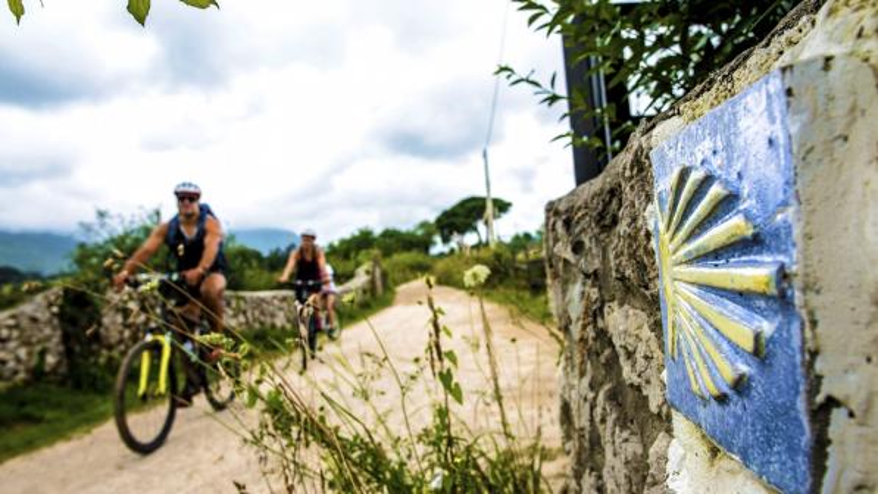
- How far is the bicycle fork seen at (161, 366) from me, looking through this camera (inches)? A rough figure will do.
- 145 inches.
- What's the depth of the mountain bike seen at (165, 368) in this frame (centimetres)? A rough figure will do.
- 358 centimetres.
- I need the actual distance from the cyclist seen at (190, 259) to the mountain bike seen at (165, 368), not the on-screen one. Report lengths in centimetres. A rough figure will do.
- 83 centimetres.
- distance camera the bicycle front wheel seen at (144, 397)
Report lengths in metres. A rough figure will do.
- 3.65 metres.
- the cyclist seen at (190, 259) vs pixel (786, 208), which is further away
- The cyclist seen at (190, 259).
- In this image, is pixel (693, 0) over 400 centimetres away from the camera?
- No.
